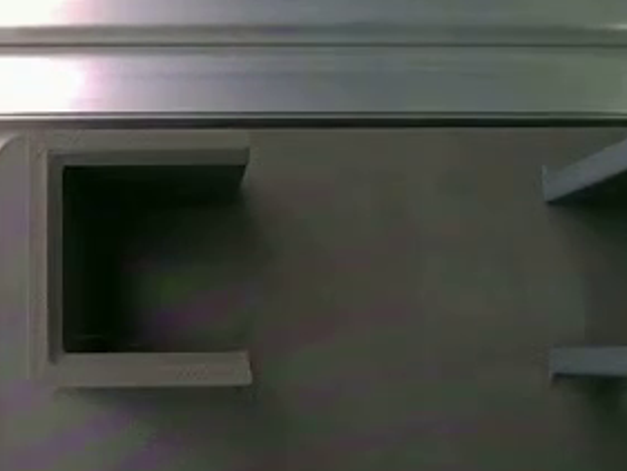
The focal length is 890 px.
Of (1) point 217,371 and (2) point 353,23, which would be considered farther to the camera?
(2) point 353,23

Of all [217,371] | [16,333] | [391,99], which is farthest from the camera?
[391,99]

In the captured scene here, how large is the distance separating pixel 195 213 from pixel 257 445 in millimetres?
46

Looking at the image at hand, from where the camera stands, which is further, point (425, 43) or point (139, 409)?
point (425, 43)

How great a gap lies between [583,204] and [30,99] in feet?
0.363

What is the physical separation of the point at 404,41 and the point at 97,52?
6.2 centimetres

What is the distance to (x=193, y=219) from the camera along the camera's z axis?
17.0cm

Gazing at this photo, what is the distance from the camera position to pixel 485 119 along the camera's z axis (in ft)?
0.615

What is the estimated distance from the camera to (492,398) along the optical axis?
0.572 ft

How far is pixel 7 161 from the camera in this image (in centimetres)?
16.7

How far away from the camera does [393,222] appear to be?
0.176 m

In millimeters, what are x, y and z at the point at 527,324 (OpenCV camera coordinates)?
(41, 18, 177)

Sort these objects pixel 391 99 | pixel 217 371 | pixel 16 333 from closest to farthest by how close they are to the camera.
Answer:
pixel 217 371
pixel 16 333
pixel 391 99

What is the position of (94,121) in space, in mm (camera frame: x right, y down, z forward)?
(-44, -23, 176)

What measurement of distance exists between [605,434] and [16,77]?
0.135 metres

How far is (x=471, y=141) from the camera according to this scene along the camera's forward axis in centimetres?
18.0

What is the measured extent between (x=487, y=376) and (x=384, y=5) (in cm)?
7.7

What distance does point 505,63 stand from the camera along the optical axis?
190mm

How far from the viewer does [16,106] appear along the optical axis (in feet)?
0.571

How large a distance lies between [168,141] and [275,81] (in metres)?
0.051

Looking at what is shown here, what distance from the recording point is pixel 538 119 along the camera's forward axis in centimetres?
18.9

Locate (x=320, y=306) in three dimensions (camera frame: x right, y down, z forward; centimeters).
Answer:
(0.1, 1.4, 17.2)

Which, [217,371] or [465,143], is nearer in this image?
[217,371]
